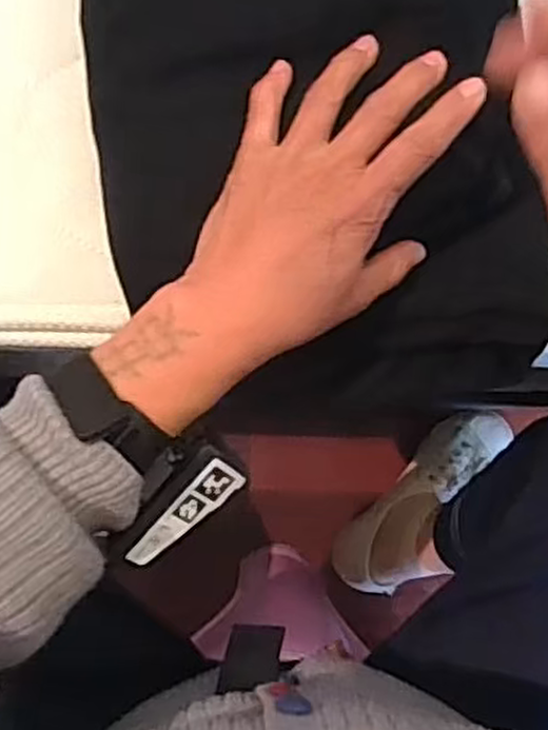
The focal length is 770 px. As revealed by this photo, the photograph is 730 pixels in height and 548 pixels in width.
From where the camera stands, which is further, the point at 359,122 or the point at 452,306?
the point at 452,306

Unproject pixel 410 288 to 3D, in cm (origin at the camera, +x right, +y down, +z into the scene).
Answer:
(7.4, -4.2, 41.5)

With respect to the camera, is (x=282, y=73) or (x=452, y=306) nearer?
(x=282, y=73)

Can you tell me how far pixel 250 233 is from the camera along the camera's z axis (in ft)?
1.151

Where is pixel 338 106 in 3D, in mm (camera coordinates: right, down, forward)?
(31, -123, 364)

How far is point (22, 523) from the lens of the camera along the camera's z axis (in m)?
0.294

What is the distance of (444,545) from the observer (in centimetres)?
67.7

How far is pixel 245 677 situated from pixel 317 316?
204 millimetres

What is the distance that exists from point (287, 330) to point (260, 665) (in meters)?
0.197

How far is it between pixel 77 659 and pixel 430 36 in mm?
483

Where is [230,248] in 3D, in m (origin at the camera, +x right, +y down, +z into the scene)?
(-0.019, -0.053, 0.351)

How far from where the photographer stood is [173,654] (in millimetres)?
607

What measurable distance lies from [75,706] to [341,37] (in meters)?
0.486

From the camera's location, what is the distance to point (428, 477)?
78.3cm

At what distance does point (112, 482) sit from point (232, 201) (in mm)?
140

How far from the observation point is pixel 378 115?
35.5cm

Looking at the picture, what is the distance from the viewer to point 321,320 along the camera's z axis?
1.183 ft

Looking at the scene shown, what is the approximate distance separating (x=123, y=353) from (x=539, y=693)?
1.168 feet

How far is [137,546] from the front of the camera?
0.358m

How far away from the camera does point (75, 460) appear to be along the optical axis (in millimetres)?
309
